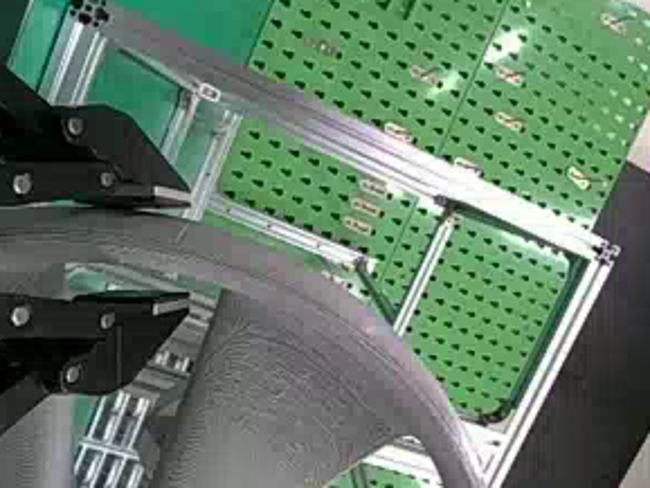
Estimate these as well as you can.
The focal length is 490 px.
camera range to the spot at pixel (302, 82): 115 cm
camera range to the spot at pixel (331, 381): 17 cm
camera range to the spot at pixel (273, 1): 112 cm
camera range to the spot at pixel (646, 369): 145 cm
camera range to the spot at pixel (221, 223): 119 cm
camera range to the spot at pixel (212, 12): 69 cm
